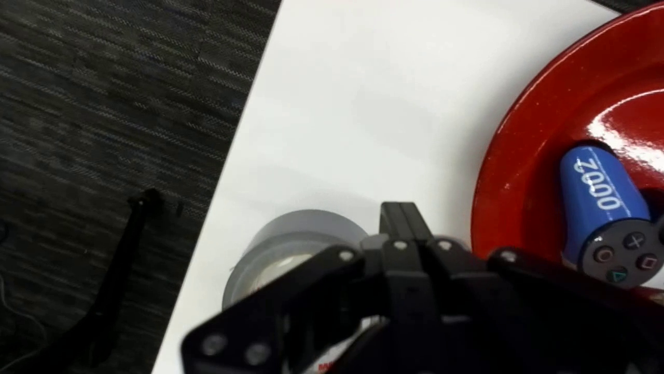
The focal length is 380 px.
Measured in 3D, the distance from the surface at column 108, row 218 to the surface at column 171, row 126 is 0.321 m.
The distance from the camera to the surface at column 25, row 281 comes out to 1.099 m.
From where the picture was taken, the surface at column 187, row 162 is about 1.025 m away.
